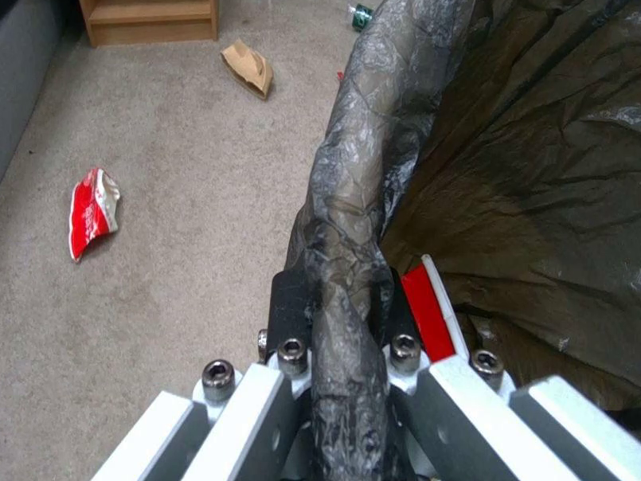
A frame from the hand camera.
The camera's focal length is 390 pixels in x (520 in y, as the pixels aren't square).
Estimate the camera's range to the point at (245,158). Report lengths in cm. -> 89.2
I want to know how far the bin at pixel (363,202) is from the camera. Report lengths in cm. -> 12.0
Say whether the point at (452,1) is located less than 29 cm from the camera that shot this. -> yes
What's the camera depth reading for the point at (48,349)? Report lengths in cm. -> 59.4
